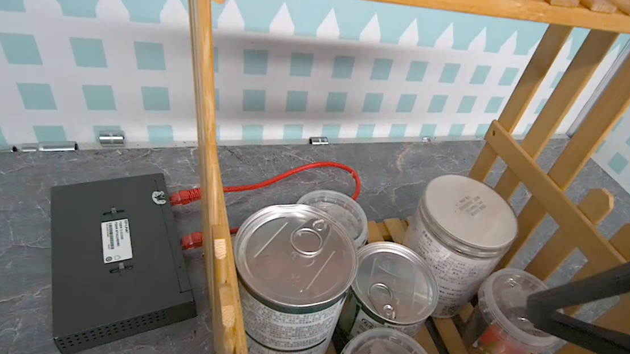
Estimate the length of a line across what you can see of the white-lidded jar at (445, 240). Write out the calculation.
Physical size ~ 7.6 cm
Edges: (413, 217), (490, 272)
Size in the image = sqrt((490 - 413)**2 + (272 - 217)**2) = 95 px
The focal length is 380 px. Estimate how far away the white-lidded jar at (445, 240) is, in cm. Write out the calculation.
Depth = focal length * physical size / size in the image = 380 * 7.6 / 95 = 30.4 cm
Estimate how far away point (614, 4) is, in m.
0.22
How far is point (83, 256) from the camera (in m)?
0.32
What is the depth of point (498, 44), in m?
0.59
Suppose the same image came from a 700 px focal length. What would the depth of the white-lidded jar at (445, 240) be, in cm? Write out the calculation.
Depth = focal length * physical size / size in the image = 700 * 7.6 / 95 = 56.0 cm
